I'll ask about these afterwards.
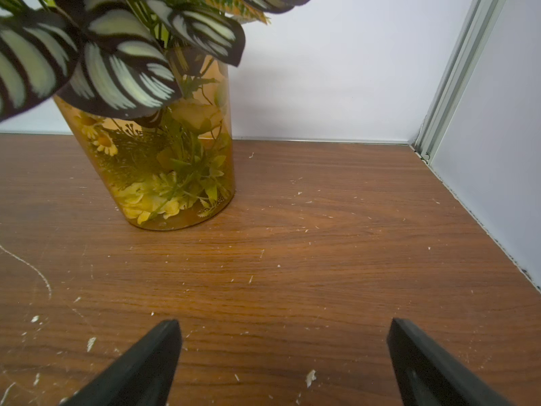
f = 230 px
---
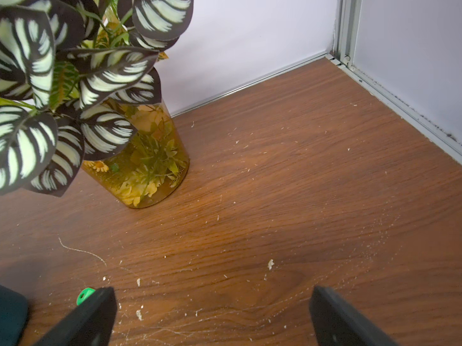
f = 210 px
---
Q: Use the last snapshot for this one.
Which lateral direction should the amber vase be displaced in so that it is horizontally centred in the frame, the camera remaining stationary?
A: right
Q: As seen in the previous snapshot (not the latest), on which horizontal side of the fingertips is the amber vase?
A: left
